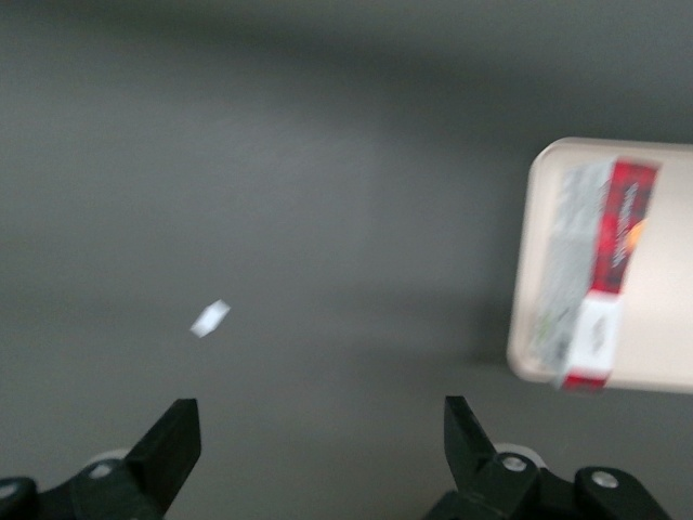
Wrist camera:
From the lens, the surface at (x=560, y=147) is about 45 centimetres away.
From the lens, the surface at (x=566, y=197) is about 45 centimetres away.
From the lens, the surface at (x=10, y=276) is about 49 centimetres away.
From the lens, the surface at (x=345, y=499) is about 51 centimetres away.
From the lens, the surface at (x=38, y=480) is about 52 centimetres away.
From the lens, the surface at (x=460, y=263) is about 47 centimetres away.
